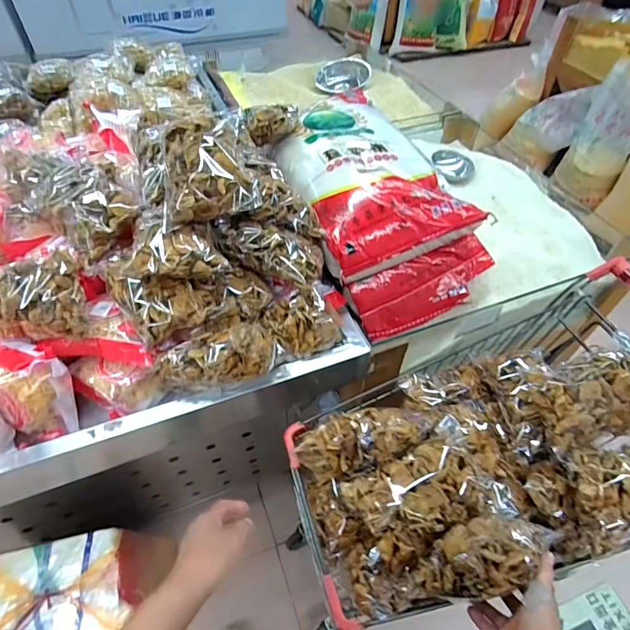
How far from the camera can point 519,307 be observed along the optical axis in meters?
0.947

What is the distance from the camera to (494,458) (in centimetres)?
68.0

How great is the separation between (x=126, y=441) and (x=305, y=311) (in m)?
0.750

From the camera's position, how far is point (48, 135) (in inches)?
39.40

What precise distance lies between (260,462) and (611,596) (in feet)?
3.649

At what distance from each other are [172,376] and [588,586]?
1.386 m

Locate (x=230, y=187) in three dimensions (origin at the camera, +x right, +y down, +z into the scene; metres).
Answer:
(-0.132, -0.199, 0.651)

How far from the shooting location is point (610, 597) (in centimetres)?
123.8

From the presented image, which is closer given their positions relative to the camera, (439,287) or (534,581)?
(534,581)

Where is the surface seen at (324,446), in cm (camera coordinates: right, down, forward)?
(1.4, 20.5, 65.1)

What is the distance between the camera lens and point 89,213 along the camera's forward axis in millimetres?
698

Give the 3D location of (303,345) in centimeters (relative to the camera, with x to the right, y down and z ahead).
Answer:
(-2.0, 5.4, 75.4)

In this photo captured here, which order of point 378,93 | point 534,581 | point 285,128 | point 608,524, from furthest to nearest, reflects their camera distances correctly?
point 378,93 → point 285,128 → point 608,524 → point 534,581

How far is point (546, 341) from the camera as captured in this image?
0.900 m

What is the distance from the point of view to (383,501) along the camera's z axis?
0.616m

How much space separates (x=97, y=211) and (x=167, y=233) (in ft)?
0.469

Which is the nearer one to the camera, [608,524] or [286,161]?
[608,524]

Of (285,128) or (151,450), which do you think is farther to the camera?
(151,450)

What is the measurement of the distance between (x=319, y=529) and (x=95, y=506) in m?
0.683

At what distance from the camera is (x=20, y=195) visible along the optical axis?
2.466 feet

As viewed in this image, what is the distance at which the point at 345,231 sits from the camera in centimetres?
78.0

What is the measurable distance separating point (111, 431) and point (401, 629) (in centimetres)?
96.7

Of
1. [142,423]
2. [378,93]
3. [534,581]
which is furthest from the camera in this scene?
[378,93]
